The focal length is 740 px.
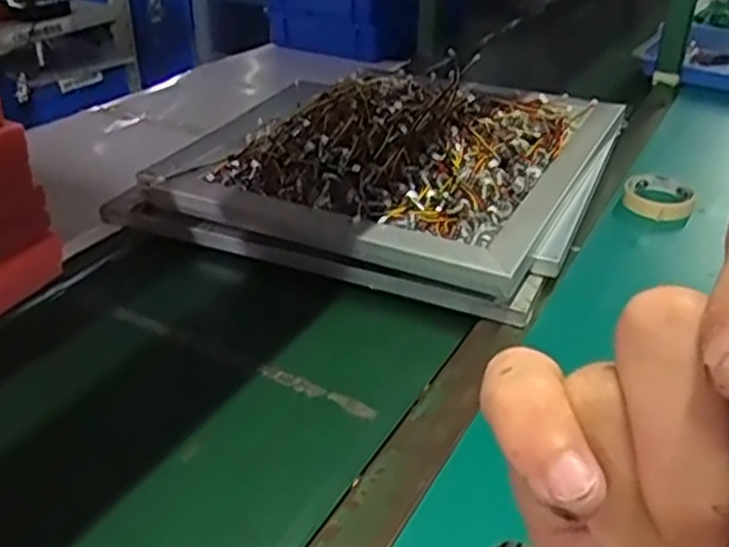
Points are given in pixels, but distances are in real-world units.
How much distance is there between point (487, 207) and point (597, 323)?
24.2cm

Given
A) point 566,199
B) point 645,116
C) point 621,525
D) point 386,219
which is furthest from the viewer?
point 645,116

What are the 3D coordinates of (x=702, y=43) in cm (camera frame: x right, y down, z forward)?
(69.4, -47.2, 152.7)

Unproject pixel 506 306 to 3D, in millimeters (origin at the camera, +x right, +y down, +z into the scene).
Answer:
(135, 32, 710)

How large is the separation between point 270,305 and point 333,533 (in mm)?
349

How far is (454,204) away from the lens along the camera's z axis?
0.79 metres

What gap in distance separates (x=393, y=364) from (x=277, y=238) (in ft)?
0.60

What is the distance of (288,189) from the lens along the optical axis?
82.1cm

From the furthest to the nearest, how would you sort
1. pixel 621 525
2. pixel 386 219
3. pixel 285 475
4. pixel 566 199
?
pixel 566 199 → pixel 386 219 → pixel 285 475 → pixel 621 525

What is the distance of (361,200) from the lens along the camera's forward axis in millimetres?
793

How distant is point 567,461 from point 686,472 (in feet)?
0.06

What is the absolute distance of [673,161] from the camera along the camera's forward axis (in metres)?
1.38

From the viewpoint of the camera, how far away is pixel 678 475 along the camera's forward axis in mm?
117

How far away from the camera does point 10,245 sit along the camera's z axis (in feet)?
2.35

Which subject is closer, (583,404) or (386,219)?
(583,404)

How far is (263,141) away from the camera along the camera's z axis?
864mm

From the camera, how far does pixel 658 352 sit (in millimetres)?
125

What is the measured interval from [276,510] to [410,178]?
0.40m

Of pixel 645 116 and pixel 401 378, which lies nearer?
pixel 401 378

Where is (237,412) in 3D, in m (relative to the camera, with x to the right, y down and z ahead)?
(-0.109, 0.119, 0.637)

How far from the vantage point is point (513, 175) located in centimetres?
85.4

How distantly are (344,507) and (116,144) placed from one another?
986mm
